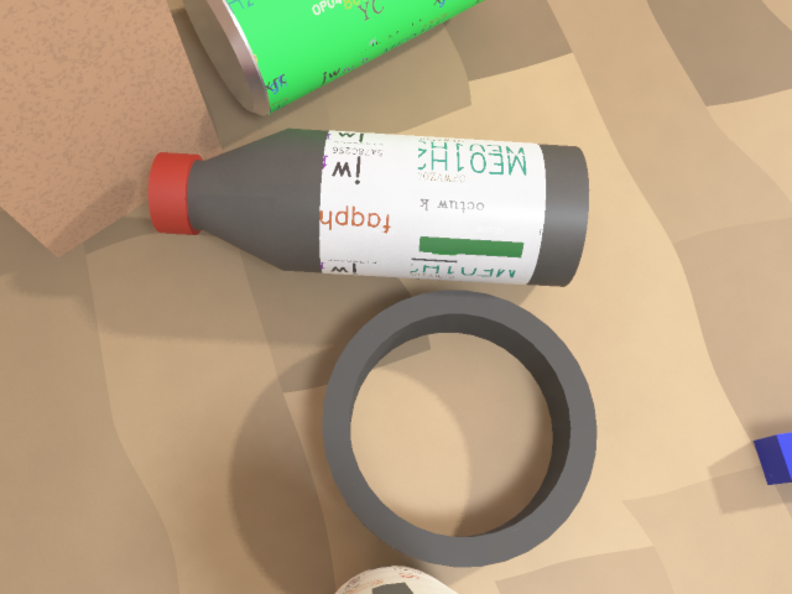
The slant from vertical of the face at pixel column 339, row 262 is 9 degrees.
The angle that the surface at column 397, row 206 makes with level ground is 27 degrees.
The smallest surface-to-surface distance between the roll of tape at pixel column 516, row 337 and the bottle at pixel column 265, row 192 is 0.4 centimeters.
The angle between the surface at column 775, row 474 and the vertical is 0 degrees.
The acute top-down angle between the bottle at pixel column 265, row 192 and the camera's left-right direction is 3 degrees.
